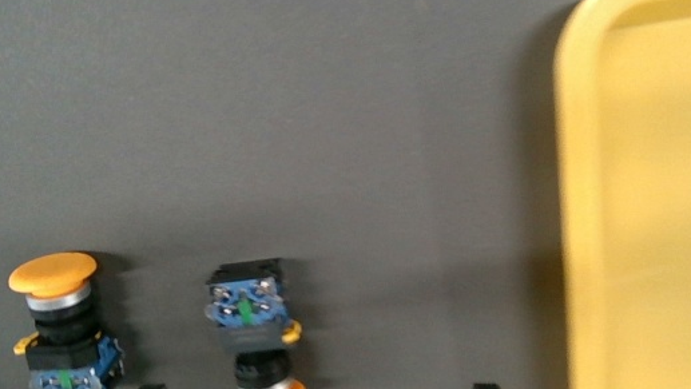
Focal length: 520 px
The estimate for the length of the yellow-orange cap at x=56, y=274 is thirty-seven millimetres.
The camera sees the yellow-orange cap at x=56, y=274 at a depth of two hundred fifty-one millimetres.
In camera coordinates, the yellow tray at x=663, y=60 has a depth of two hundred thirty-nine millimetres.
